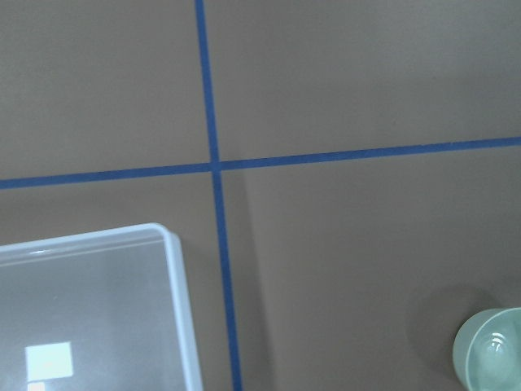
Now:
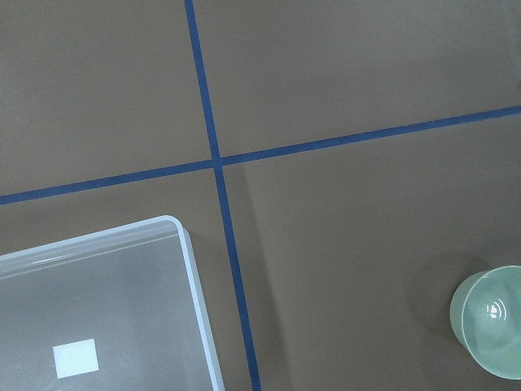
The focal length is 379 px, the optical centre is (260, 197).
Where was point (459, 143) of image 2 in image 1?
[480, 167]
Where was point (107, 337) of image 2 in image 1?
[83, 342]
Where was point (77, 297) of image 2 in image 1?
[56, 297]
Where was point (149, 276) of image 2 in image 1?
[133, 281]
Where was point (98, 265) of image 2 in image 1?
[81, 265]
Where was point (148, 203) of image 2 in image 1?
[139, 203]
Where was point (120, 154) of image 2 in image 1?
[113, 148]
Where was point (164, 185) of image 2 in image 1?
[158, 185]
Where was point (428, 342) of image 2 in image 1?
[426, 378]
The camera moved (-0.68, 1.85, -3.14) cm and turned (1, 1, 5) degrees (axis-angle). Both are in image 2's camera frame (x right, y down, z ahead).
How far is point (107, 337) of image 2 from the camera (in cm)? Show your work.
Match in image 1: (83, 342)
Lens distortion: small
Without the rotation = (83, 342) rotated by (-1, -1, -5) degrees = (87, 366)
Shift in y = 366 − 337 = 29 px
Pixels from centre = 366 − 197 = 169 px
Depth = (focal length × move down − pixels from centre × move ahead) / shift = (379 × 1.85 − 169 × (-3.14)) / 29 = (701.15 − (-530.66)) / 29 = 1231.81 / 29 = 42.5 cm
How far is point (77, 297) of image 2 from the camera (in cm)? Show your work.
Match in image 1: (56, 297)
Lens distortion: small
Without the rotation = (56, 297) rotated by (-1, -1, -5) degrees = (56, 323)
Shift in y = 323 − 297 = 26 px
Pixels from centre = 323 − 197 = 126 px
Depth = (focal length × move down − pixels from centre × move ahead) / shift = (379 × 1.85 − 126 × (-3.14)) / 26 = (701.15 − (-395.64)) / 26 = 1096.79 / 26 = 42.2 cm
